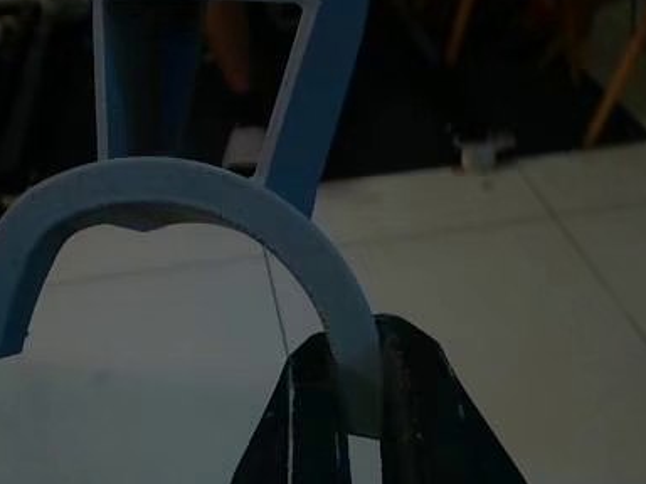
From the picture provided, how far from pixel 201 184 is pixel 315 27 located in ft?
0.115

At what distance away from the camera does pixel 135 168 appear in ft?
0.288

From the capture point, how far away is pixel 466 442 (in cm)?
7.5

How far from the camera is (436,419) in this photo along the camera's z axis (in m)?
0.077

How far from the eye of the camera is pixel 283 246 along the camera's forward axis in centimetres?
9.3

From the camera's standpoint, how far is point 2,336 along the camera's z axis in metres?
0.091

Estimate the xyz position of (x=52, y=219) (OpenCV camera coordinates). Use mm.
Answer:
(-35, -3, 89)

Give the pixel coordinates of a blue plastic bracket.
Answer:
[211,91]

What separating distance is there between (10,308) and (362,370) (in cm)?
4.7

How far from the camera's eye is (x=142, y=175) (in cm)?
8.8

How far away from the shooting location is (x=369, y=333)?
9.2 centimetres

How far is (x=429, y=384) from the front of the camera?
8.3cm

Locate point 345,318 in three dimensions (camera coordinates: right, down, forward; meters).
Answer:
(0.003, 0.010, 0.093)

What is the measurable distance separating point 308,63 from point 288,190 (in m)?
0.020
